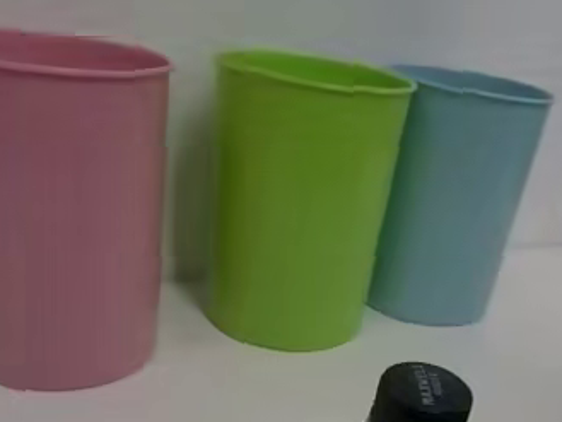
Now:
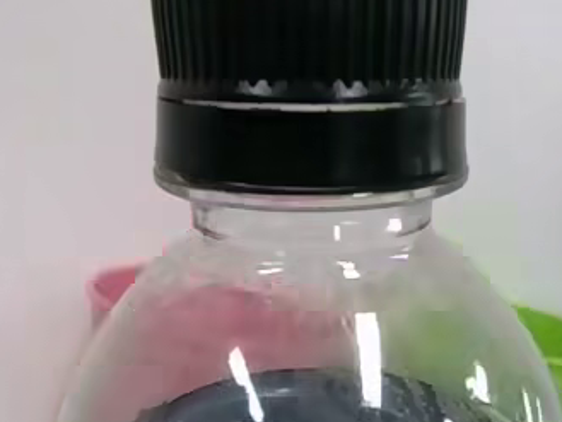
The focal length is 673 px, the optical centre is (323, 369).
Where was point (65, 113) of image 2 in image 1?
out of view
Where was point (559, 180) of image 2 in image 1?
out of view
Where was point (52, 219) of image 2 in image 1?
out of view
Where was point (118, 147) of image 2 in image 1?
out of view
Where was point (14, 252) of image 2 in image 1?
out of view
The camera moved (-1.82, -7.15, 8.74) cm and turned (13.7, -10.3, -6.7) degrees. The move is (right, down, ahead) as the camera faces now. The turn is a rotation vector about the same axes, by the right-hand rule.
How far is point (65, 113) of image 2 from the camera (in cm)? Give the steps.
Match in image 1: out of view, so can't triangulate
Estimated depth: about 43.3 cm
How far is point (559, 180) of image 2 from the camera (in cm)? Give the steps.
Match in image 1: out of view, so can't triangulate
Estimated depth: about 54.8 cm
